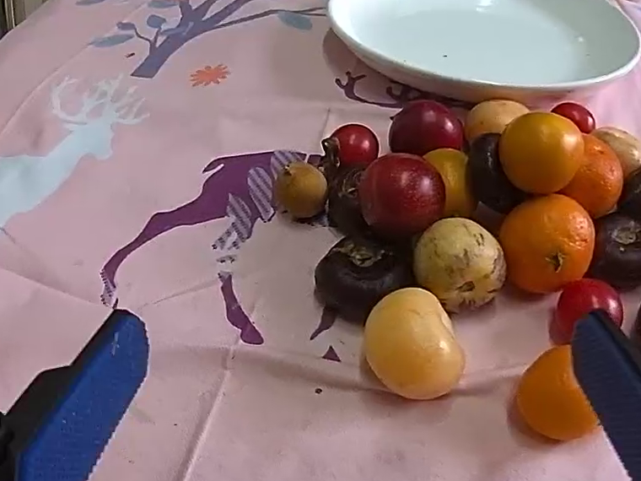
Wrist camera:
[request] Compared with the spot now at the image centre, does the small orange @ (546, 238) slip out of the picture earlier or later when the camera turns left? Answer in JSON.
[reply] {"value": "earlier"}
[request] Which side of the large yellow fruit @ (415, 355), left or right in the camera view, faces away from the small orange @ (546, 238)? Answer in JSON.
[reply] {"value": "left"}
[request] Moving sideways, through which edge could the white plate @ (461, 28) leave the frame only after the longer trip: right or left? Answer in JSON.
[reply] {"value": "left"}
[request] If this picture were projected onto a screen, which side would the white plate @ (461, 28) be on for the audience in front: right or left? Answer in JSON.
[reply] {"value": "right"}
